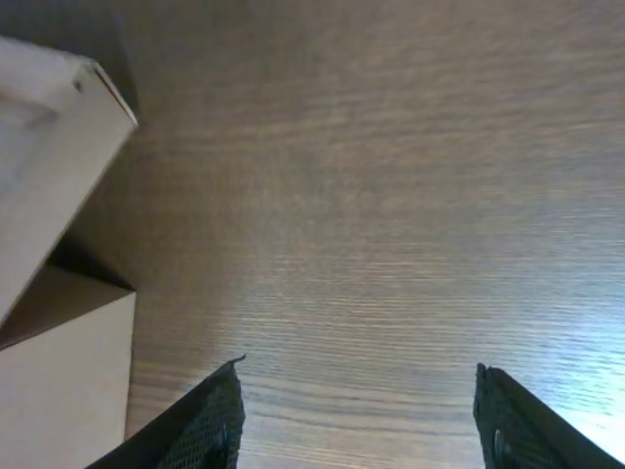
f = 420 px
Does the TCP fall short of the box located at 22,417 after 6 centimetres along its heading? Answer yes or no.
yes
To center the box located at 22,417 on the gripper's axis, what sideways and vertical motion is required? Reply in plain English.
Move 16.4 centimetres left and 9.3 centimetres down to align with the box located at 22,417.
